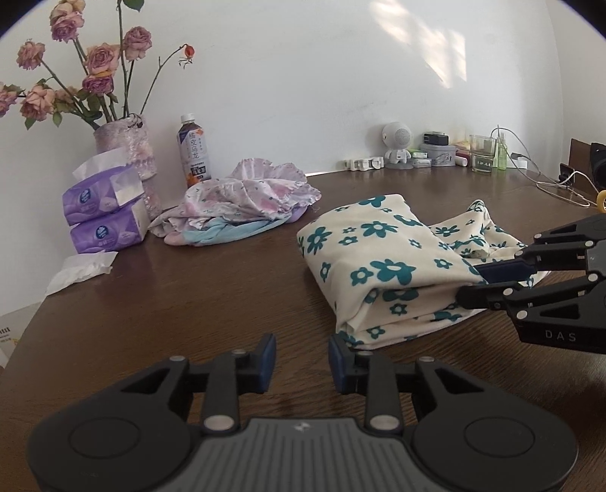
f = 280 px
Work out whether pixel 333,39 or pixel 128,218 is the more distant one.
[a] pixel 128,218 [b] pixel 333,39
b
Which object lies further away from the lens, pixel 233,345 or pixel 288,122?
[a] pixel 288,122 [b] pixel 233,345
a
So how far away from us is pixel 389,228 in this picture?
[a] 15 cm [b] 34 cm [c] 10 cm [d] 23 cm
d
Could you check which is nearer to the camera, pixel 203,345 or pixel 278,32?
[a] pixel 278,32 [b] pixel 203,345
b
